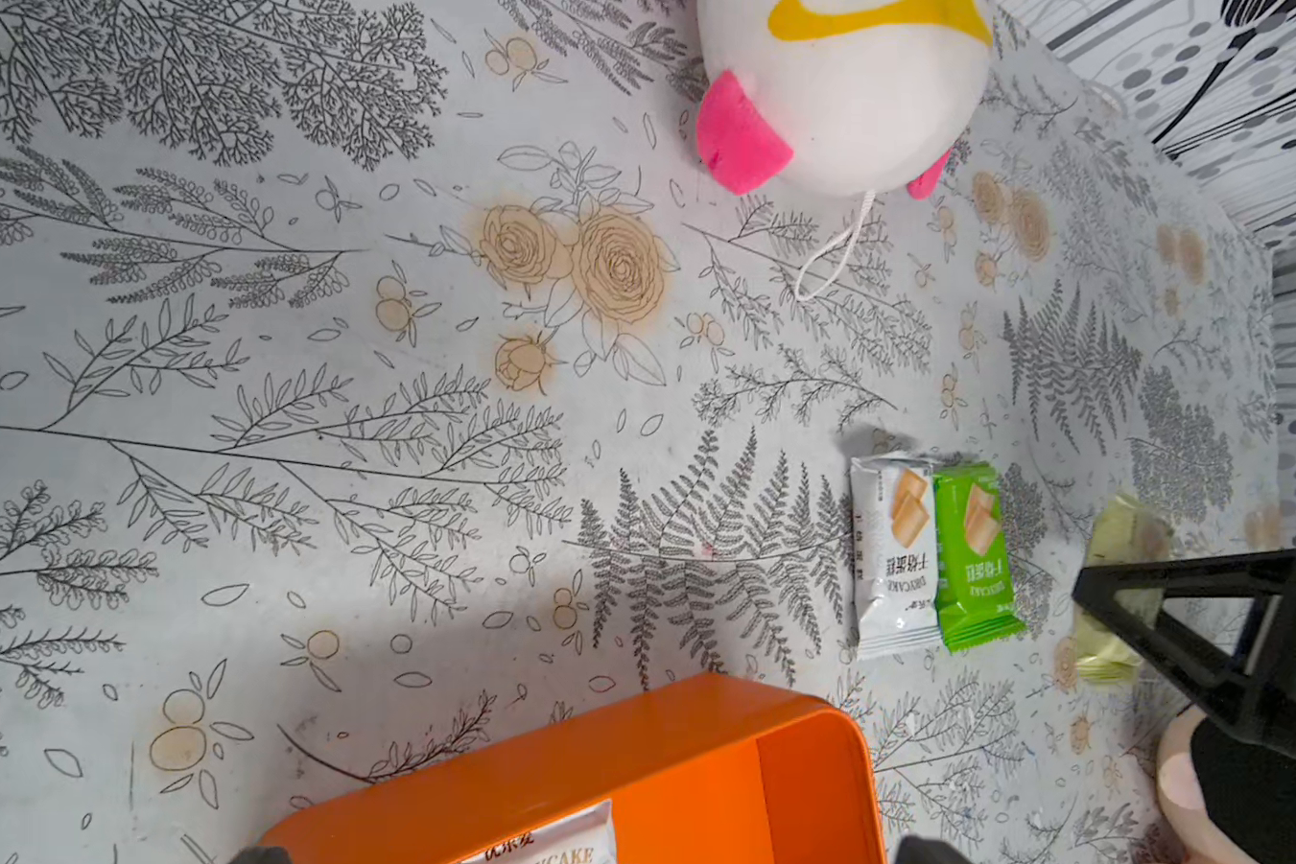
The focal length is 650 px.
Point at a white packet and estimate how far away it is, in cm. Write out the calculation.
Pixel: (893, 482)
Endpoints: (891, 458), (899, 650)
Span in pixels = sqrt((899 - 891)^2 + (650 - 458)^2) = 192 px
Real span ≈ 8.2 cm
Depth = focal length * real span / span in pixels = 650 * 8.2 / 192 = 27.8 cm
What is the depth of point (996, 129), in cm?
36.9
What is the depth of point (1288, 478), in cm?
56.8
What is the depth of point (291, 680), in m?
0.185
